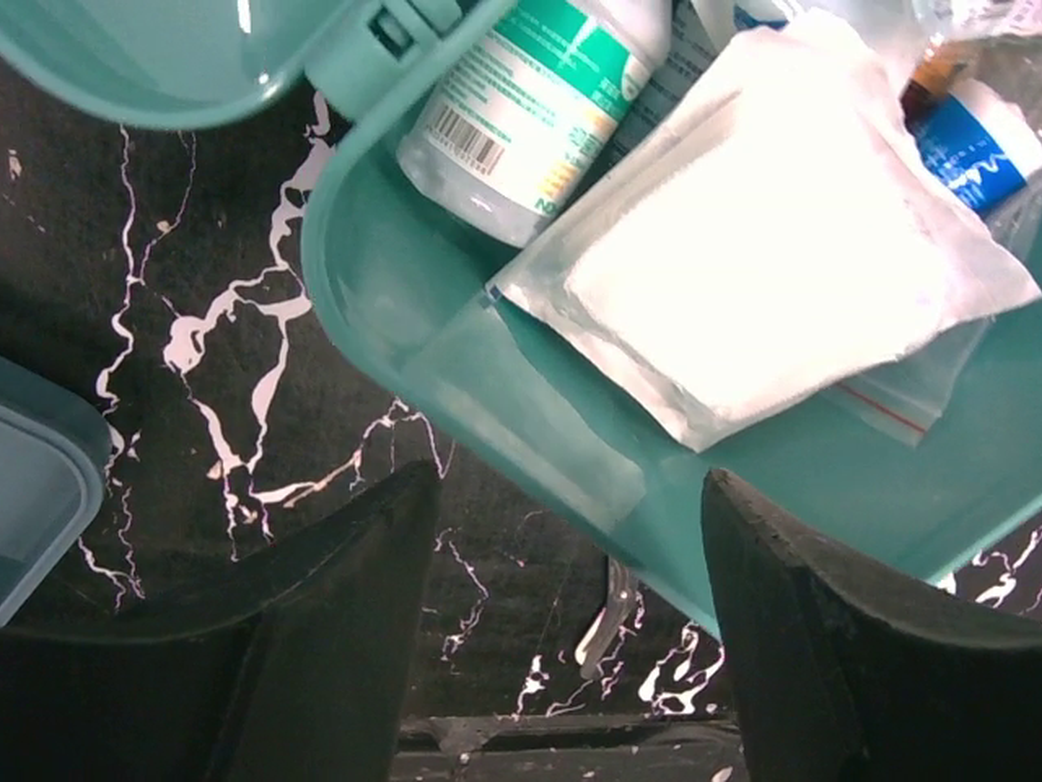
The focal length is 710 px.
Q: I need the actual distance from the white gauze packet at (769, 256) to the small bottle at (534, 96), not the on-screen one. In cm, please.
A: 6.7 centimetres
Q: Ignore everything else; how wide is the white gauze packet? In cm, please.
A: 9.4 centimetres
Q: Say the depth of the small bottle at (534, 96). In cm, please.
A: 16.2 centimetres
